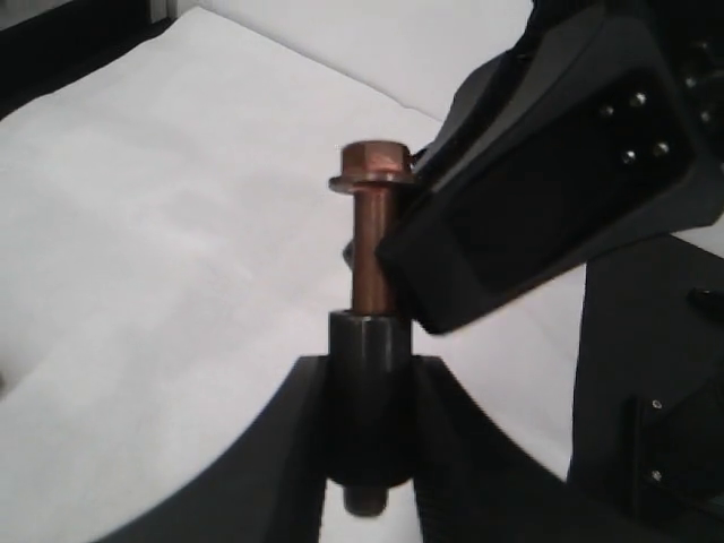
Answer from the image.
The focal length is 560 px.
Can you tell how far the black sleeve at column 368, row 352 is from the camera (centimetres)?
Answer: 10.7 centimetres
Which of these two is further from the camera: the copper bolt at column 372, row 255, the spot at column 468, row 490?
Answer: The copper bolt at column 372, row 255
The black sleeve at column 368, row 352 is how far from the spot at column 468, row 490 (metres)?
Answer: 0.040 metres
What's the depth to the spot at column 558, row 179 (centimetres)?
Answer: 10.6 centimetres
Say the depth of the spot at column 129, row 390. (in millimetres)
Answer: 397 millimetres
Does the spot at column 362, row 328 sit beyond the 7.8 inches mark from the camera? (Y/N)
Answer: N
